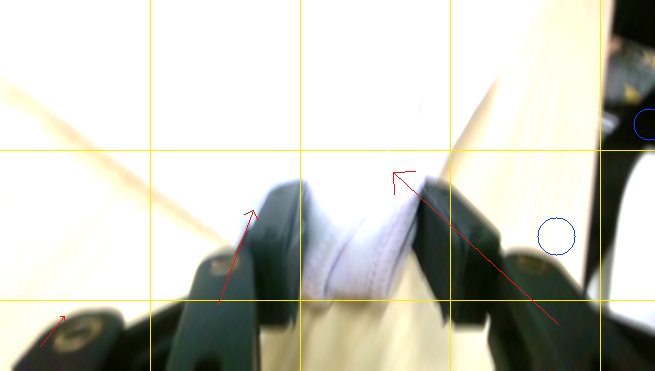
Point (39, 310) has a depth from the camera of 10.4 cm.
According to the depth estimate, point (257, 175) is 10.2 cm from the camera.
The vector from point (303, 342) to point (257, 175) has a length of 5.6 cm.
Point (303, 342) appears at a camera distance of 10.9 cm.
